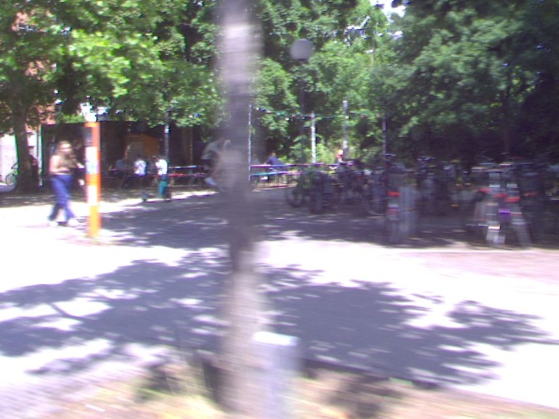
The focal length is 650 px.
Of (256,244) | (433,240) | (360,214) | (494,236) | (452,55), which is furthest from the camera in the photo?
(452,55)

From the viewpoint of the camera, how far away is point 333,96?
29.9 meters

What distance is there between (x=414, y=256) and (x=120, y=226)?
626 centimetres

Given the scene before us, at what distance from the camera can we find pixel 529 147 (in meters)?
26.3

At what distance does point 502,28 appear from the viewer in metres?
21.3

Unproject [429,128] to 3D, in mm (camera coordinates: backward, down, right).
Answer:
(-24286, -2964, 5716)

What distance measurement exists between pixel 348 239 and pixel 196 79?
13.8 m

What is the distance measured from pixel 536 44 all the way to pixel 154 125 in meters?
16.4

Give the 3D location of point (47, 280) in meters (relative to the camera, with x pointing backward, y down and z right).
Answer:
(-7.83, 0.75, -2.58)

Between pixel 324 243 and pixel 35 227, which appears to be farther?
pixel 35 227

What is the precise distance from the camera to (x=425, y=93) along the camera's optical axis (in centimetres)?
2686

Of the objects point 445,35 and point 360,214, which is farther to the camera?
point 445,35

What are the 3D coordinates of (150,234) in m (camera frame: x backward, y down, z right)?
(-11.33, 0.38, -2.11)

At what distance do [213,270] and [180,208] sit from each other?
874 centimetres

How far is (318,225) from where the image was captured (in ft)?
39.6

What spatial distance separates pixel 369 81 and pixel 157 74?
11383 mm

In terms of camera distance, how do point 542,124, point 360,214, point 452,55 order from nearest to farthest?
point 360,214
point 452,55
point 542,124

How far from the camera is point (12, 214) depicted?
611 inches

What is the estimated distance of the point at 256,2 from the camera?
129 inches

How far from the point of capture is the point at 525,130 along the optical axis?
92.1ft

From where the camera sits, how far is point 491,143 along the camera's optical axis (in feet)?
90.2

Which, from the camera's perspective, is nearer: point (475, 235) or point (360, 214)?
point (475, 235)

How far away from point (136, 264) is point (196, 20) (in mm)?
20802
